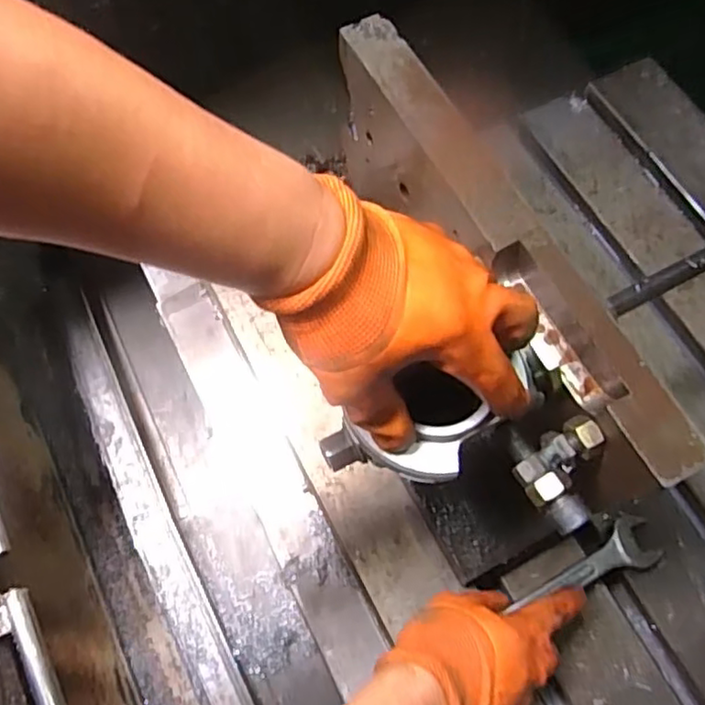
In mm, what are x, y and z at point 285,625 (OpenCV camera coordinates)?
(-91, 369, 865)

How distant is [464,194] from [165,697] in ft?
3.085

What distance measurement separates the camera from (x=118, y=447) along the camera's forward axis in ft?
3.204

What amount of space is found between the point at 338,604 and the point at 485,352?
0.399m

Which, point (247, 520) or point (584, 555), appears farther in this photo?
point (247, 520)

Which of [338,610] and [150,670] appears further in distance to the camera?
[150,670]

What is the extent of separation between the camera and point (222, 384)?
0.965 meters

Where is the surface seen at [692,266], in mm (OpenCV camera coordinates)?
(246, -62, 470)

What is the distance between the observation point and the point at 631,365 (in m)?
0.394

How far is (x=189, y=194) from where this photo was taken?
0.245 m

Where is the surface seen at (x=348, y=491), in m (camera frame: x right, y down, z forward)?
(-0.004, 0.130, 0.600)

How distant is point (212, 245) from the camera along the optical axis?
257 mm

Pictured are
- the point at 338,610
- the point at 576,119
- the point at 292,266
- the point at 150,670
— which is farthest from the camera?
the point at 150,670

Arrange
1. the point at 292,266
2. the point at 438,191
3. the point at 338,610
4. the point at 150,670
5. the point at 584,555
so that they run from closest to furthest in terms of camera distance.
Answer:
the point at 292,266 → the point at 438,191 → the point at 584,555 → the point at 338,610 → the point at 150,670

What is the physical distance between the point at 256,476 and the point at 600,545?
505 mm

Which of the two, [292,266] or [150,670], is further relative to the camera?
[150,670]

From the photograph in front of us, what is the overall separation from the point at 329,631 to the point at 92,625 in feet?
1.661

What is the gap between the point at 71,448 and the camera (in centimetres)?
108.6

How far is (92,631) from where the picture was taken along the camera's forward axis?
0.944 metres

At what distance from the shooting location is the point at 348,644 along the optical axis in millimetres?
619

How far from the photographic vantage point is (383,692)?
40.1 cm

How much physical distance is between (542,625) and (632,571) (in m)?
0.167

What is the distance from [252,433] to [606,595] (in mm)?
529
